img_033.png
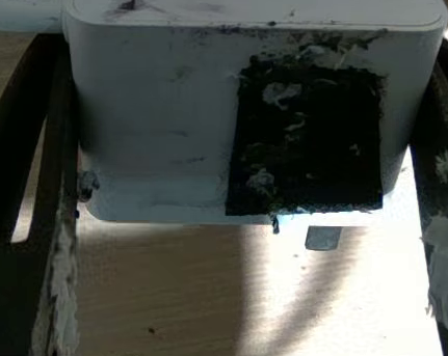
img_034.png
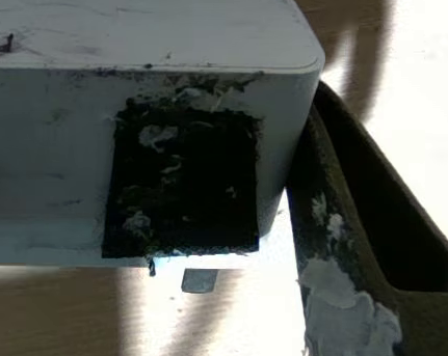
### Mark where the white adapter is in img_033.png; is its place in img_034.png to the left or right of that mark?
left

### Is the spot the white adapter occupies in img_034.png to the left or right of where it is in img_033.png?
left

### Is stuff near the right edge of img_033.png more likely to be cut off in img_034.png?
no

